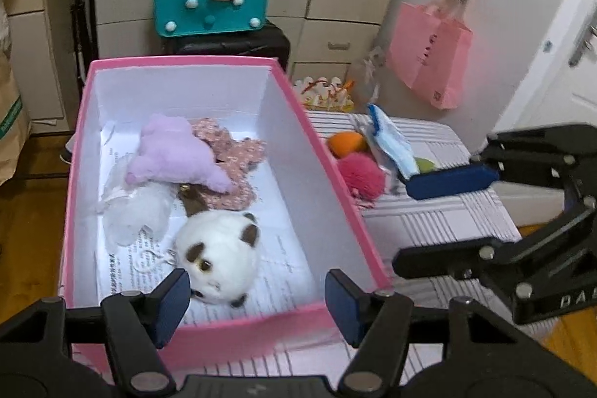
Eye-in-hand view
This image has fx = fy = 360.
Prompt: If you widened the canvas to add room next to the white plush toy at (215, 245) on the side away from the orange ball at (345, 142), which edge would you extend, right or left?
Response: left

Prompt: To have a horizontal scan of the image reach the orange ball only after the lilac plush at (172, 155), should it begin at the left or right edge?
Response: left

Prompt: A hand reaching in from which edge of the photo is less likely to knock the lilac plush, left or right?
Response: right

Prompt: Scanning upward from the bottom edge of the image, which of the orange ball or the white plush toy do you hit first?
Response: the white plush toy

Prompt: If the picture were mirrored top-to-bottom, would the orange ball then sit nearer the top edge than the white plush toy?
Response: no

